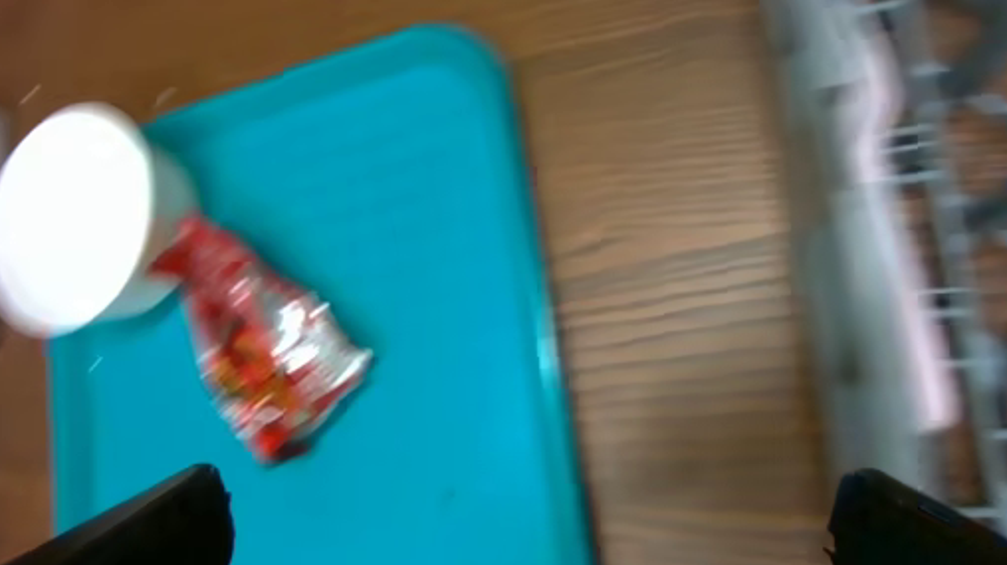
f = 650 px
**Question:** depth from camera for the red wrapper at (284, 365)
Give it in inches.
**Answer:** 12.4 inches.

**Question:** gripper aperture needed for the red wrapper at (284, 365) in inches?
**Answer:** 2.4 inches.

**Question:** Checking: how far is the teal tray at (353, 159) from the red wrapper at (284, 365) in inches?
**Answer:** 4.4 inches.

